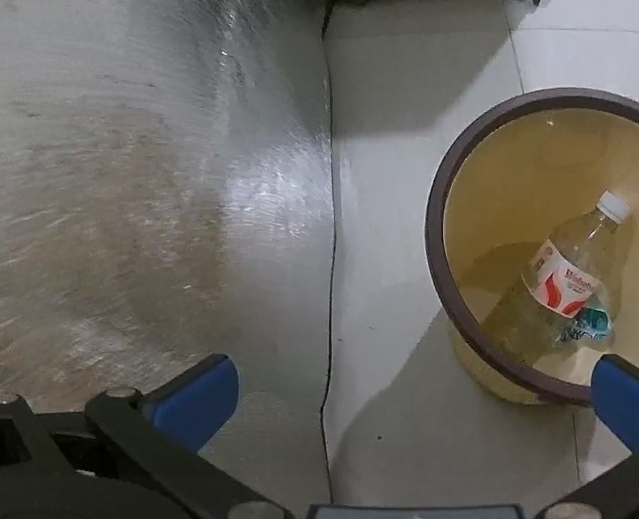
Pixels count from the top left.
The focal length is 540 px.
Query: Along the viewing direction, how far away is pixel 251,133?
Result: 0.368 m
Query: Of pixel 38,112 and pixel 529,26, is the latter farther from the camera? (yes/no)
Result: yes
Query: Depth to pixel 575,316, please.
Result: 0.483 m
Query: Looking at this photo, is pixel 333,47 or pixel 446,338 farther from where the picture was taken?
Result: pixel 333,47
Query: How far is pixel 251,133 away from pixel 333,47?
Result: 0.475 m
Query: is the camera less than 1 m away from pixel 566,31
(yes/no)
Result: yes
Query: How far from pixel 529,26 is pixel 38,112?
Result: 0.778 m
